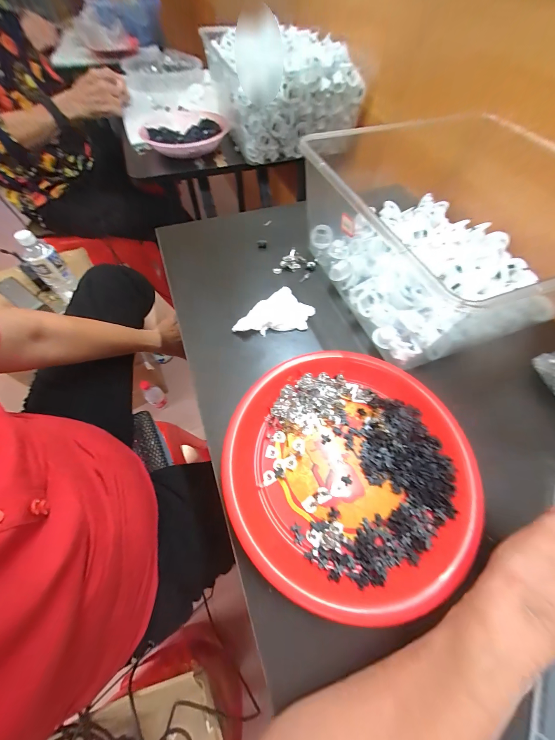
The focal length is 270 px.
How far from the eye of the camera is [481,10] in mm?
360

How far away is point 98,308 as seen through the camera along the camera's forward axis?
52.7 cm

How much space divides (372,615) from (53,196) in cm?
111.7

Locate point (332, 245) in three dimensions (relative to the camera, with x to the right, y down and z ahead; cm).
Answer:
(8.7, -19.5, 41.4)

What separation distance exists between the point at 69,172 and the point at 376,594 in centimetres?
114.7

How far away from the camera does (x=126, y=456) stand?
14.93 inches

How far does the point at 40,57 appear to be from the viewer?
723 millimetres

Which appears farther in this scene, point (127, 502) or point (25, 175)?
point (25, 175)

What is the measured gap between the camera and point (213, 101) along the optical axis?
72.2 centimetres

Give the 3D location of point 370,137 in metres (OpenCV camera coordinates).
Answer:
(0.174, -0.437, 0.498)

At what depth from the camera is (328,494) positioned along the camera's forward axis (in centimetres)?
25.1

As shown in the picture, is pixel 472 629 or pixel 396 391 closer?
pixel 472 629

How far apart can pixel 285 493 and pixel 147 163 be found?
0.751 meters

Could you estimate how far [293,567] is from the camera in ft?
0.701

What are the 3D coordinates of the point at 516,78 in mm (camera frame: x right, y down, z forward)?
(432, -527, 480)

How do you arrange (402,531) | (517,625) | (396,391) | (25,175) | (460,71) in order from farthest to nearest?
(25,175)
(460,71)
(396,391)
(402,531)
(517,625)

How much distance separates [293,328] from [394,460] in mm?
197

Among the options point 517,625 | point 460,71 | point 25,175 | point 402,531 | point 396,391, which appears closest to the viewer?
point 517,625

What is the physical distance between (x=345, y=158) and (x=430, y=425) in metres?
0.604

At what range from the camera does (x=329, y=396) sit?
0.991ft

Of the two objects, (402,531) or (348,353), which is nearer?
(402,531)

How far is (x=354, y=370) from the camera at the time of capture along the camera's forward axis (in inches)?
12.13

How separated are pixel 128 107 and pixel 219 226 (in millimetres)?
471
